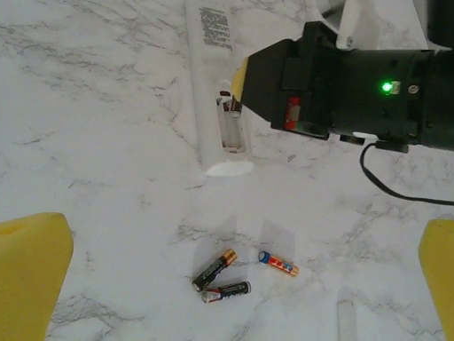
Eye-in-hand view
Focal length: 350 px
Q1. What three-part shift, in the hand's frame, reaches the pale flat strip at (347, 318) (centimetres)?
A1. 10.4 cm right, 27.4 cm down and 14.5 cm forward in the hand's frame.

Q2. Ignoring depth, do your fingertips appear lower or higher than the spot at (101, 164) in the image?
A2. In the image, the fingertips appear lower than the spot at (101, 164).

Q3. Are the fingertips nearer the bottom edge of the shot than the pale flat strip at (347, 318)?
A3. No.

